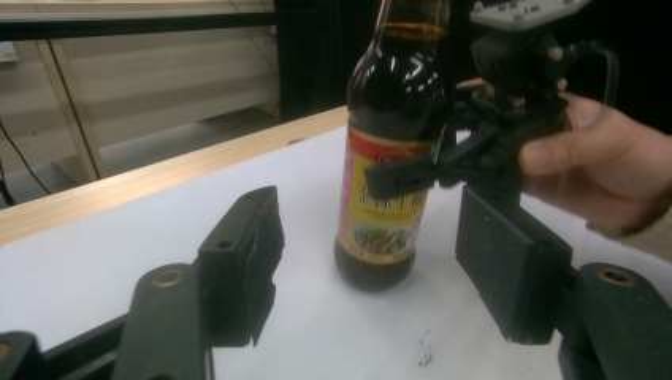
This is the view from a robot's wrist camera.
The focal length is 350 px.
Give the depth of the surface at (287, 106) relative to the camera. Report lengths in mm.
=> 1711 mm.
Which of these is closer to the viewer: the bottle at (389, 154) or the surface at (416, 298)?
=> The bottle at (389, 154).
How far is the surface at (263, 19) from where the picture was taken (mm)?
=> 1201 mm.
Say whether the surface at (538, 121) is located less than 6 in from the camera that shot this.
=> No.
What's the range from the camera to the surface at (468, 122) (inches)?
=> 9.4 in.
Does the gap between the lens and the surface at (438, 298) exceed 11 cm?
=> Yes.
